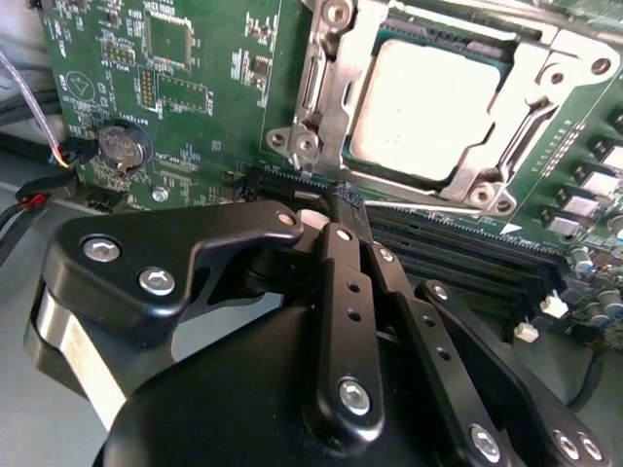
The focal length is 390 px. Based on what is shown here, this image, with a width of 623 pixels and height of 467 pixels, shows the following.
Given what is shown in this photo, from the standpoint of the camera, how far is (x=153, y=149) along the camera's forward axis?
0.559ft

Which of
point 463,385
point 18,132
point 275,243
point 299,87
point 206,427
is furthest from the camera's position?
point 18,132

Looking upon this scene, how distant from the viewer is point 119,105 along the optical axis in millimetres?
159

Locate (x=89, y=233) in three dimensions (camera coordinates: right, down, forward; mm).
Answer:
(-44, 0, 75)

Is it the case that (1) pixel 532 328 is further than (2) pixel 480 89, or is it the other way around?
(1) pixel 532 328

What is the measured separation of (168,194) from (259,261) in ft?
0.321

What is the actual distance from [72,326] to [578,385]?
20.5 centimetres

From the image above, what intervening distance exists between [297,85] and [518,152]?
0.269 feet

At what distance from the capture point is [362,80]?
0.127m

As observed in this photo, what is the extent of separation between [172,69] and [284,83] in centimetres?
4.4

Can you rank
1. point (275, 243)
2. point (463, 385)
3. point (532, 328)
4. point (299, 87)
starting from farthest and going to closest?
point (532, 328) > point (299, 87) > point (275, 243) > point (463, 385)

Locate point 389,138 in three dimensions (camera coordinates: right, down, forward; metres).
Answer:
(0.028, -0.033, 0.136)

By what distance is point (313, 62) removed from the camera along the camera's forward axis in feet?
0.416

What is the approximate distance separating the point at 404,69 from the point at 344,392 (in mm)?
99

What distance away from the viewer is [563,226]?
147 millimetres

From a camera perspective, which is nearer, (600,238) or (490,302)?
(600,238)

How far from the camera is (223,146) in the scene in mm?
162

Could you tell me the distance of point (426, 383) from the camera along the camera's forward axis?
77 mm

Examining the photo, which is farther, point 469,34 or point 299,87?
point 299,87

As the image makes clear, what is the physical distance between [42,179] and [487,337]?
0.667 feet

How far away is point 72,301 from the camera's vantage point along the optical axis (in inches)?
2.75

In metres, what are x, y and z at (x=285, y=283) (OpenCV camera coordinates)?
(-0.007, 0.015, 0.113)

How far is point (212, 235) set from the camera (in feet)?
0.304
